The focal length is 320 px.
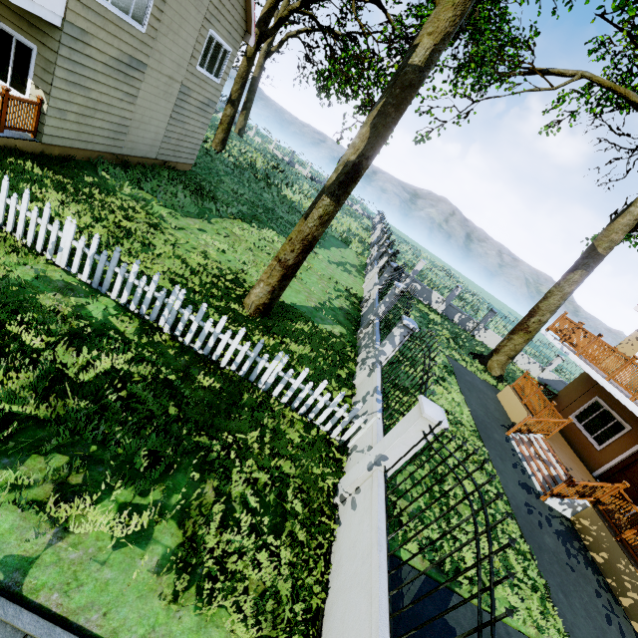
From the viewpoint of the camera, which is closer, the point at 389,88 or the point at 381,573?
the point at 381,573

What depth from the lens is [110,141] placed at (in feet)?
35.1

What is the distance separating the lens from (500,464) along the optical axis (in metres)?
10.3

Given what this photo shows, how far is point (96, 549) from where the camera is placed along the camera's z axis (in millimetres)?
3447

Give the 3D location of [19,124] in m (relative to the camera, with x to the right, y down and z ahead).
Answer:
(-7.65, -4.98, 8.15)

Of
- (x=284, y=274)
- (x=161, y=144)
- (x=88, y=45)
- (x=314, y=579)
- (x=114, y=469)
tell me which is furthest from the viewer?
(x=161, y=144)

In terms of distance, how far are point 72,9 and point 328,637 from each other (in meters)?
13.1

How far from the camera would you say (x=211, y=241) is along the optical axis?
10531mm

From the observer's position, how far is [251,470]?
199 inches

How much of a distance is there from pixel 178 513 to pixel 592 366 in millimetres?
14997

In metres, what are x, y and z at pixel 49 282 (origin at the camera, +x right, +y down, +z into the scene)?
(-4.75, -0.64, 5.62)

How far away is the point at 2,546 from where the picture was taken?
3.10 metres

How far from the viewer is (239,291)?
9094 mm

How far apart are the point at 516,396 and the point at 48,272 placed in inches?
677

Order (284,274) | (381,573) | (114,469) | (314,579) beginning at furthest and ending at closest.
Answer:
(284,274), (314,579), (114,469), (381,573)

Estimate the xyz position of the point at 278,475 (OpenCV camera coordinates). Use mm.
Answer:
(-663, 2564, 5242)

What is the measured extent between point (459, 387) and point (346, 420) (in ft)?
29.2

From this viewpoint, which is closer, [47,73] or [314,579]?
[314,579]

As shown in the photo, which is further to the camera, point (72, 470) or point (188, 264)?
point (188, 264)

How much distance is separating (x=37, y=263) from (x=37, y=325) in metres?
1.77

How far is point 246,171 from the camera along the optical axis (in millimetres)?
23141

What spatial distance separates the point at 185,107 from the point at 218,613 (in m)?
15.9

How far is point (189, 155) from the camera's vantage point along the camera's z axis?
15297 millimetres
